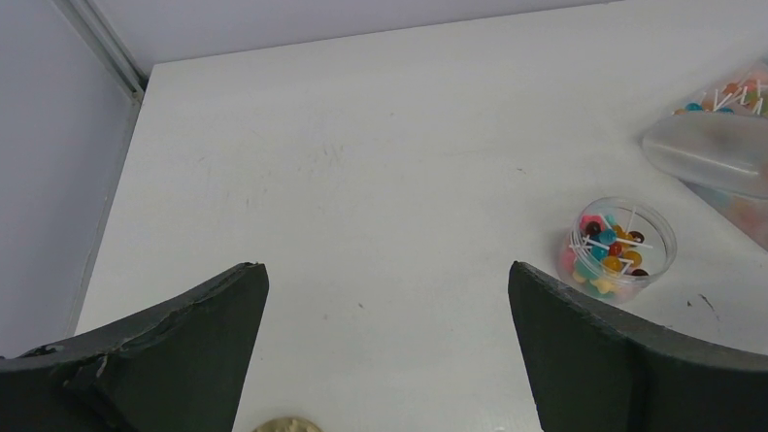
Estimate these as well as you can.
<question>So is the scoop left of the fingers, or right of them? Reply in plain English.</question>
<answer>Easy: right.</answer>
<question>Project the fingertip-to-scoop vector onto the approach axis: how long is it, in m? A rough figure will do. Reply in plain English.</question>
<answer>It's 0.24 metres.</answer>
